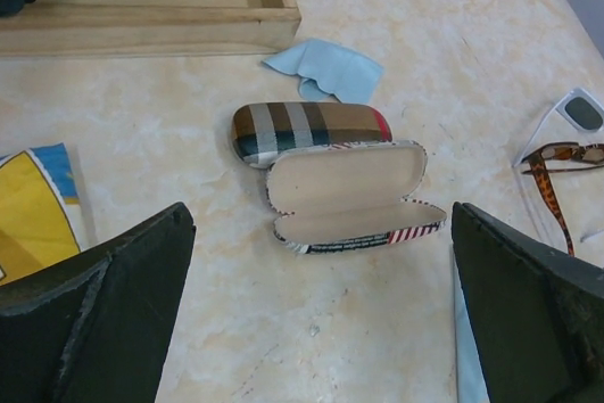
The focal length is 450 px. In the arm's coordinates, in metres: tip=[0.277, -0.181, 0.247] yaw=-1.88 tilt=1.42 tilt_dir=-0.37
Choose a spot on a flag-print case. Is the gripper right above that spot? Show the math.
Flag-print case: at (340, 194)
Spot straight below the gripper: (224, 332)
Offset right in the image ≈ 0.092 m
Offset up in the image ≈ 0.126 m
Image right, in the arm's axes = (cos(yaw), sin(yaw)) = (cos(-1.88), sin(-1.88)) = (-0.304, -0.953)
Image up, in the arm's axes = (-sin(yaw), cos(yaw)) = (0.953, -0.304)
Move = offset right · image right + offset up · image up = 0.092 · (-0.304, -0.953) + 0.126 · (0.953, -0.304) = (0.092, -0.126) m
Target = tip + move = (0.277, -0.181) + (0.092, -0.126) = (0.369, -0.307) m
Distance to move = √(0.092² + (-0.126)²) = 0.156 m
Lined up (within 0.02 m)? 0.156 ≥ 0.02, so no
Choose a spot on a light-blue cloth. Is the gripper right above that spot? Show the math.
Light-blue cloth: at (330, 68)
Spot straight below the gripper: (224, 332)
Offset right in the image ≈ 0.080 m
Offset up in the image ≈ 0.271 m
Image right, in the arm's axes = (cos(yaw), sin(yaw)) = (cos(-1.88), sin(-1.88)) = (-0.304, -0.953)
Image up, in the arm's axes = (-sin(yaw), cos(yaw)) = (0.953, -0.304)
Move = offset right · image right + offset up · image up = 0.080 · (-0.304, -0.953) + 0.271 · (0.953, -0.304) = (0.234, -0.159) m
Target = tip + move = (0.277, -0.181) + (0.234, -0.159) = (0.511, -0.340) m
Distance to move = √(0.234² + (-0.159)²) = 0.283 m
Lined up (within 0.02 m)? 0.283 ≥ 0.02, so no
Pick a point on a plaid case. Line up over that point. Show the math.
Plaid case: at (270, 129)
Spot straight below the gripper: (224, 332)
Offset right in the image ≈ 0.016 m
Offset up in the image ≈ 0.161 m
Image right, in the arm's axes = (cos(yaw), sin(yaw)) = (cos(-1.88), sin(-1.88)) = (-0.304, -0.953)
Image up, in the arm's axes = (-sin(yaw), cos(yaw)) = (0.953, -0.304)
Move = offset right · image right + offset up · image up = 0.016 · (-0.304, -0.953) + 0.161 · (0.953, -0.304) = (0.149, -0.064) m
Target = tip + move = (0.277, -0.181) + (0.149, -0.064) = (0.426, -0.245) m
Distance to move = √(0.149² + (-0.064)²) = 0.162 m
Already lined up (within 0.02 m)? 0.162 ≥ 0.02, so no
